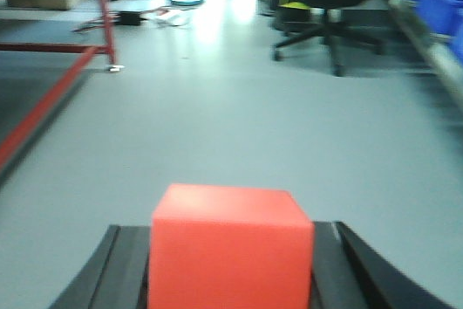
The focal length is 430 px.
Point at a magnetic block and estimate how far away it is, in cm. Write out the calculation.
Location: (233, 249)
Edge pixels: (149, 270), (311, 279)
Apparent size = √((311 − 149)² + (279 − 270)²) = 162 px
Actual size ≈ 3.3 cm
Distance from the camera = focal length × actual size / apparent size = 430 × 3.3 / 162 = 8.8 cm
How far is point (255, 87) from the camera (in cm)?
231.2
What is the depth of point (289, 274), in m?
0.077
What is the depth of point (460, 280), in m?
1.195
